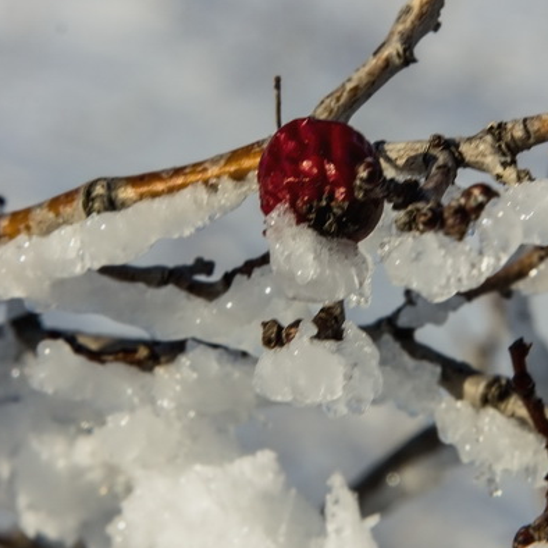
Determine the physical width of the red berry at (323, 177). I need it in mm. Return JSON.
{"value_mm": 10}

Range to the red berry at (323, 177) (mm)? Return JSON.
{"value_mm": 131}

